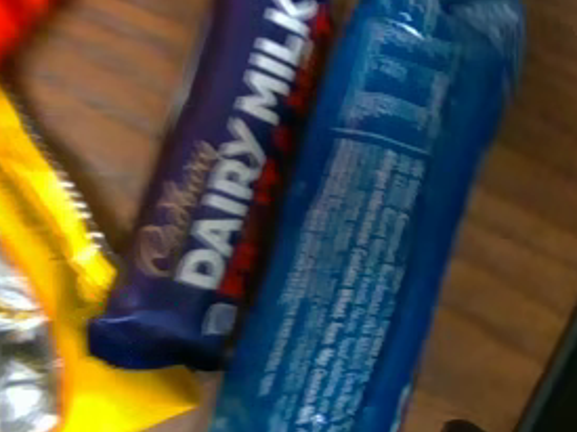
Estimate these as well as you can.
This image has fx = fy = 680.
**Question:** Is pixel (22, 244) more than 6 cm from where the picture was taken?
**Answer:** Yes.

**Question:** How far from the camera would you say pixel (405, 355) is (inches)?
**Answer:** About 5.9 in.

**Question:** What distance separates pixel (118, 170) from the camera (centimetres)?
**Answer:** About 17.9 cm.

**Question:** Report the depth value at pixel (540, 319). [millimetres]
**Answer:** About 200 mm.

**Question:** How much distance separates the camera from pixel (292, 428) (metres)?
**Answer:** About 0.146 m.

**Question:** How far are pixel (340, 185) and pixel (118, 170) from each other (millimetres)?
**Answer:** About 64 mm.

